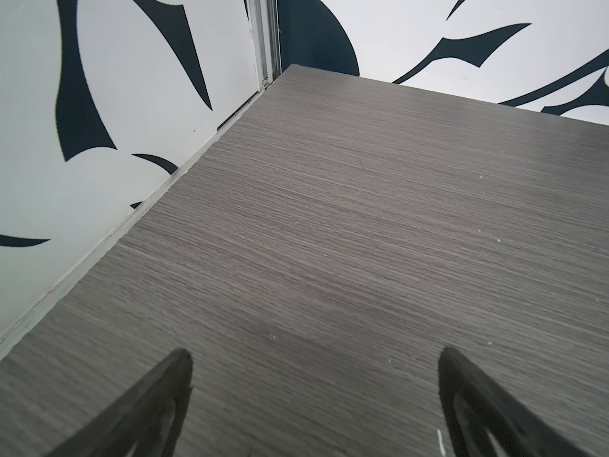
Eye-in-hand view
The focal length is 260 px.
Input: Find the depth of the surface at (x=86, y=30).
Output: approximately 205 mm
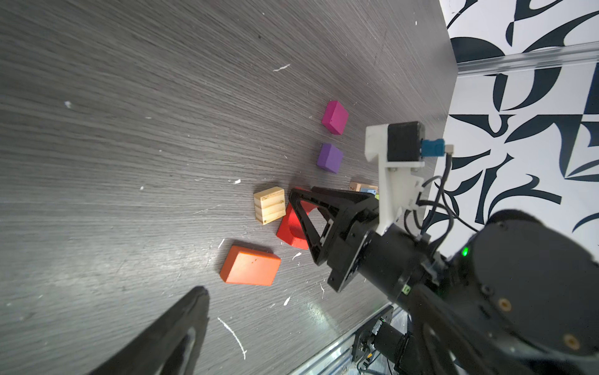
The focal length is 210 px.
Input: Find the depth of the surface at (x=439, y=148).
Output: approximately 165 mm
